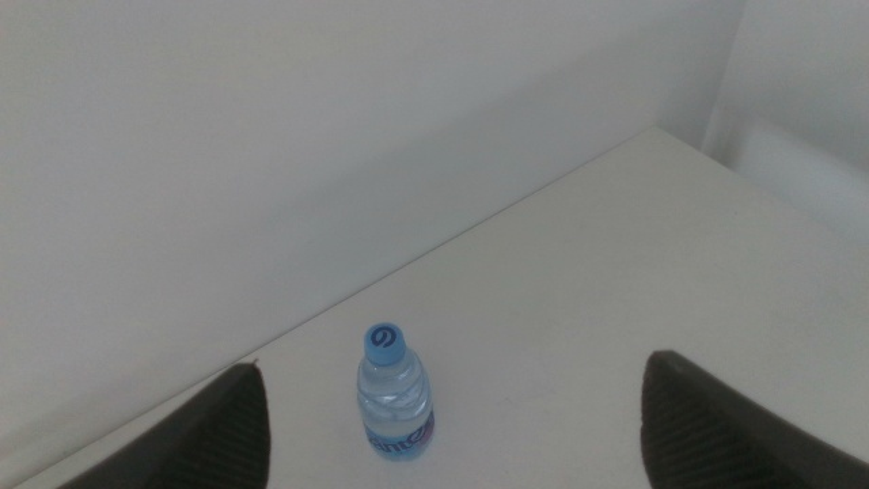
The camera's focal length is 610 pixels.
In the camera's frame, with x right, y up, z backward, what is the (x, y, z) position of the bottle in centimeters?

(-3.3, -11.9, -50.0)

